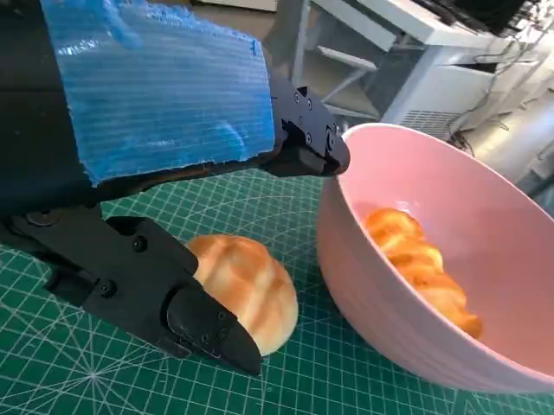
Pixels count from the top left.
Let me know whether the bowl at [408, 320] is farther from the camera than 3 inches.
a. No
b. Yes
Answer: b
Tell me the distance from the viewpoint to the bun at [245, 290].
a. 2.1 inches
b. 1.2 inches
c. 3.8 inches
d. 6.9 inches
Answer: d
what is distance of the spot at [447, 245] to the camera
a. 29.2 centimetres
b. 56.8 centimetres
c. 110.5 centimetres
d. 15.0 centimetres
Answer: a
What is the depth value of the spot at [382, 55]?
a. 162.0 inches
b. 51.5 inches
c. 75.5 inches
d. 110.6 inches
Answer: b
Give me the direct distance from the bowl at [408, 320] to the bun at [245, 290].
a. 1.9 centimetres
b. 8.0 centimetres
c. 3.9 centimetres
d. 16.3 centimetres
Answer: b
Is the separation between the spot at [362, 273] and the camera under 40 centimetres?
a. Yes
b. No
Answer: a
